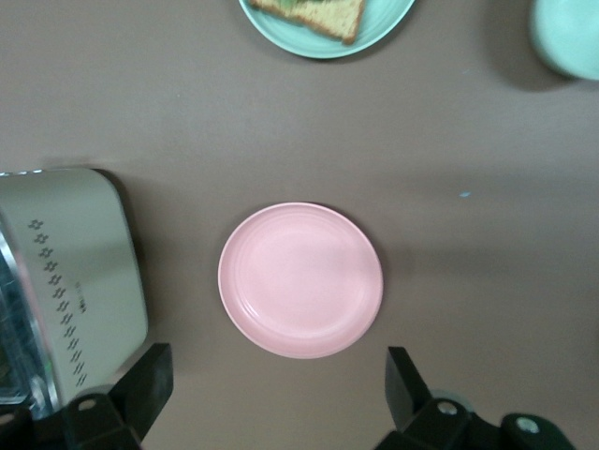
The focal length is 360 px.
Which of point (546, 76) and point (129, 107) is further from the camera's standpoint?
point (129, 107)

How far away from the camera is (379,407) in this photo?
0.488 m

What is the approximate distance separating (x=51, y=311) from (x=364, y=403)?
0.388 m

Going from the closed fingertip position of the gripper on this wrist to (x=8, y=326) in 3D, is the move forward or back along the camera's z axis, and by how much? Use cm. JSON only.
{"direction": "forward", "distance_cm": 14.9}

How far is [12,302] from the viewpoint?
30.6 centimetres

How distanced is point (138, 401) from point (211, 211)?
34.5 cm

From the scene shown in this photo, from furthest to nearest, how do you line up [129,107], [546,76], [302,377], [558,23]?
1. [302,377]
2. [129,107]
3. [546,76]
4. [558,23]

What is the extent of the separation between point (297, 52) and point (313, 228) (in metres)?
0.195

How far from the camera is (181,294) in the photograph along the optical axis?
0.483m

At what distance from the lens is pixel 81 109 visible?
438 mm

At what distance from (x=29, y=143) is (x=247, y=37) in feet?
1.014

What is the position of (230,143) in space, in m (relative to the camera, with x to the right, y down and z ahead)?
(-0.085, -0.101, 0.429)

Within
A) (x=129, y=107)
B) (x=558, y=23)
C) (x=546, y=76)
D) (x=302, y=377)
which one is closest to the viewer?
(x=558, y=23)

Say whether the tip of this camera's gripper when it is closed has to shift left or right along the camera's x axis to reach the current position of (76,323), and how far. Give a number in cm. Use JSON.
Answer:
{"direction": "left", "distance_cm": 21.1}

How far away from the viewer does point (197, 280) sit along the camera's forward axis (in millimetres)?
476

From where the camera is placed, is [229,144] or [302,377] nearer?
[229,144]

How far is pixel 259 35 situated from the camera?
0.398 m

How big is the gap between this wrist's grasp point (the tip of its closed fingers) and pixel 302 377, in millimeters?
355

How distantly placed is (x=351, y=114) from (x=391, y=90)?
50mm

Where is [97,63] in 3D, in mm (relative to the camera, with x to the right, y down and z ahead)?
(-241, -195, 424)

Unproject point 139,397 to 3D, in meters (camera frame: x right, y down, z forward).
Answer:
(-0.055, 0.057, 0.121)

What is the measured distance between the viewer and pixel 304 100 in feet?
1.342

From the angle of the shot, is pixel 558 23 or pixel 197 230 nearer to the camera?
pixel 558 23

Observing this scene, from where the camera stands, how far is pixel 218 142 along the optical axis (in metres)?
0.430

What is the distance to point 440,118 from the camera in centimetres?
39.7

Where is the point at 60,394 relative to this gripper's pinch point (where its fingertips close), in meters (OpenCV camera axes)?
(-0.214, 0.091, 0.169)

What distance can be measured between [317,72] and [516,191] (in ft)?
0.850
